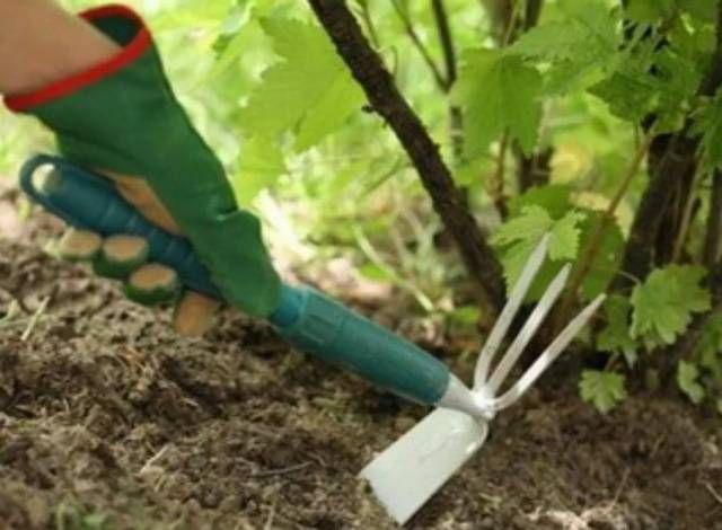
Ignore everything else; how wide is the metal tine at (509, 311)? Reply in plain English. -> Looks like 9 millimeters.
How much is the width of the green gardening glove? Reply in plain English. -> Best guess: 91 millimeters.
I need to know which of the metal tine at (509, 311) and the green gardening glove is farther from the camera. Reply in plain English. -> It would be the metal tine.
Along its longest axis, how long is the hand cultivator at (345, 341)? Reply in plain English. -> Roughly 306 millimeters.
